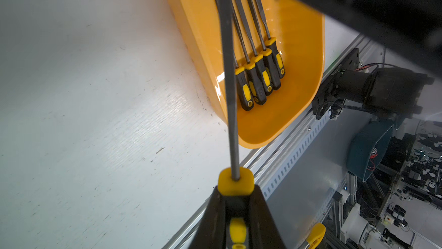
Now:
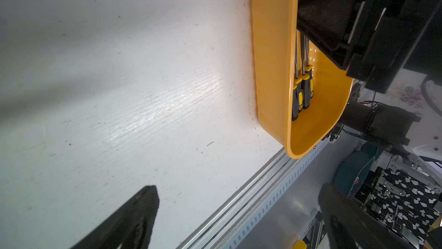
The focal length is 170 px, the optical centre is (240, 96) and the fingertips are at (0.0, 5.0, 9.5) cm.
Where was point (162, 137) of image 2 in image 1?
[89, 155]
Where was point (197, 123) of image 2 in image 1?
[133, 132]
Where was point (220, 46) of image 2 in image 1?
[134, 45]
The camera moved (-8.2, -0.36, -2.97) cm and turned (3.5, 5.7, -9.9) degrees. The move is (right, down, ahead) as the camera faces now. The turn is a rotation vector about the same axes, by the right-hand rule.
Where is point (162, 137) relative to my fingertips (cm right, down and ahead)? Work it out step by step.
Same point in image 1: (89, 155)
Lens distortion: small
With the camera's turn undone = (89, 155) rotated by (-3.5, -5.7, 9.9) degrees = (42, 142)
Parallax in x = 42 - 162 = -120 px
Pixels from centre = 42 - 240 = -198 px
Depth = (focal length * move right - pixels from centre * move ahead) / parallax = (170 * (-8.2) - (-198) * (-2.97)) / (-120) = (-1394 - 588.06) / (-120) = -1982.06 / (-120) = 16.5 cm
Right of the camera: about -7.6 cm
Down from the camera: about 3.7 cm
From the fingertips = (right, down, depth) - fingertips = (-7.6, 3.7, 16.5) - (0.0, 5.0, 9.5) = (-7.6, -1.3, 7.0) cm
Between the fingers? no
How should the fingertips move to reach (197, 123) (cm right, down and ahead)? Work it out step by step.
Same point in image 1: (133, 132)
Lens distortion: small
With the camera's turn undone = (133, 132) rotated by (-3.5, -5.7, 9.9) degrees = (100, 124)
Parallax in x = 100 - 197 = -97 px
Pixels from centre = 100 - 240 = -140 px
Depth = (focal length * move right - pixels from centre * move ahead) / parallax = (170 * (-8.2) - (-140) * (-2.97)) / (-97) = (-1394 - 415.8) / (-97) = -1809.8 / (-97) = 18.7 cm
Right of the camera: about -4.7 cm
Down from the camera: about 2.8 cm
From the fingertips = (right, down, depth) - fingertips = (-4.7, 2.8, 18.7) - (0.0, 5.0, 9.5) = (-4.7, -2.2, 9.2) cm
Between the fingers? no
